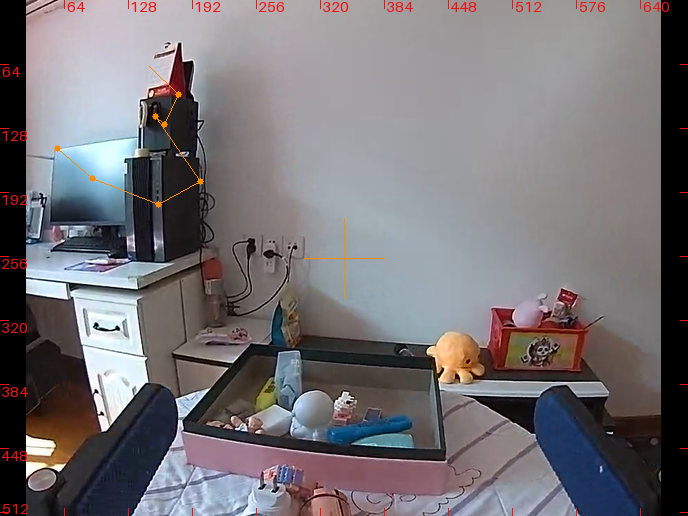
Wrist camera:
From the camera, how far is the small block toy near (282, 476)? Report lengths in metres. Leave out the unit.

0.36

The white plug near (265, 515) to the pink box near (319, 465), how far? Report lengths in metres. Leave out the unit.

0.09

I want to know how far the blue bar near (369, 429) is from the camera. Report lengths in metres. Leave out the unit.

0.46

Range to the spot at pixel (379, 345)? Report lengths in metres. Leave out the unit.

1.60

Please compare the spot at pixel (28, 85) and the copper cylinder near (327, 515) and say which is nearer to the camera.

copper cylinder near (327, 515)

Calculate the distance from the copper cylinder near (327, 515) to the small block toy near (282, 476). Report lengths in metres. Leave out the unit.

0.06

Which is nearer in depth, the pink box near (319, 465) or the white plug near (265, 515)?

white plug

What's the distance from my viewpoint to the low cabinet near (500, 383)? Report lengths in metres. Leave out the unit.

1.28

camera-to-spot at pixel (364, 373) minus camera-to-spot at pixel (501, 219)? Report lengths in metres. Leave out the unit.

-0.89

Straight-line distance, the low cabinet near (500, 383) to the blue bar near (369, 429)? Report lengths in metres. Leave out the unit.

0.97

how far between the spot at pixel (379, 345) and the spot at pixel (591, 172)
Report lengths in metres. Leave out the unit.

1.06

